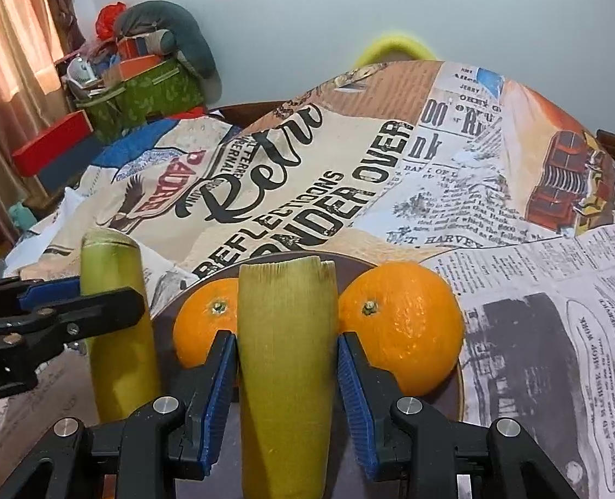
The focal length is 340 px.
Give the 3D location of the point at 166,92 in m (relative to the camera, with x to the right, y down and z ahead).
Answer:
(-0.647, -0.747, 1.364)

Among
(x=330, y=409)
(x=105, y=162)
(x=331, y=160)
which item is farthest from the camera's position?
(x=105, y=162)

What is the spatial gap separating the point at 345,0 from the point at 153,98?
93.7 cm

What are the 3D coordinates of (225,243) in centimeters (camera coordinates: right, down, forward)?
(-6.7, -0.5, 27.4)

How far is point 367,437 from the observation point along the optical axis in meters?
0.070

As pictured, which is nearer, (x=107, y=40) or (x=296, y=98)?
(x=296, y=98)

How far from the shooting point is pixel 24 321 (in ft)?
0.296

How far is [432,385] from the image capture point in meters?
0.136

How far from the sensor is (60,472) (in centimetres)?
4.4

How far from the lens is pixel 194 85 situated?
151.1cm

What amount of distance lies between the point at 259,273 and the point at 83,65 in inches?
77.16

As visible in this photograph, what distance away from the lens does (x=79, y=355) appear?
7.85 inches

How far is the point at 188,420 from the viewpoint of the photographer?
7.0 cm

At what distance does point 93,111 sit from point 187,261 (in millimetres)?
1577

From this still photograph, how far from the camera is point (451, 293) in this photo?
0.145 m

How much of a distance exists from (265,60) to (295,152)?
4.033ft

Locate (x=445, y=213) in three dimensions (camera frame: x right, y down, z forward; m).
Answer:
(0.122, -0.032, 0.281)

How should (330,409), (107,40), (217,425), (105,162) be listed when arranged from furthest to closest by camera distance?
(107,40) > (105,162) > (330,409) > (217,425)

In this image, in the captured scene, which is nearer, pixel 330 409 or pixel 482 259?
pixel 330 409

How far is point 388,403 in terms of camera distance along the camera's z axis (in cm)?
7.9

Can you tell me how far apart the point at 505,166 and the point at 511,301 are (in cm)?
20.2

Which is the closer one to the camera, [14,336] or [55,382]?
[14,336]

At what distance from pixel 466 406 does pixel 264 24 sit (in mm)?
1574
